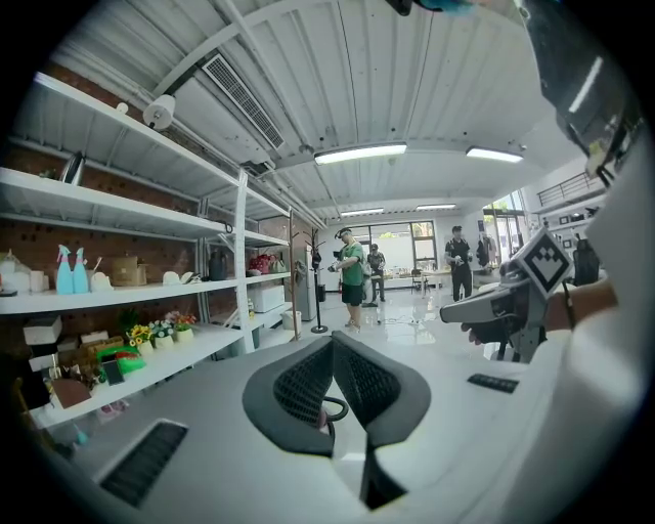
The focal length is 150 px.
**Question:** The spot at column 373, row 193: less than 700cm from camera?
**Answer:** yes

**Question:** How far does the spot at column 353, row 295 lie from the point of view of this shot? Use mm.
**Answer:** 2162mm

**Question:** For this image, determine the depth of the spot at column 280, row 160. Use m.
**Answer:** 2.162m

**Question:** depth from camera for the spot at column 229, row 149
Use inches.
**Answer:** 55.4in

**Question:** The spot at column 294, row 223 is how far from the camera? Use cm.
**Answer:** 385.6cm

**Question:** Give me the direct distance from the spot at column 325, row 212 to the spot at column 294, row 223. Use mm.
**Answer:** 1369mm

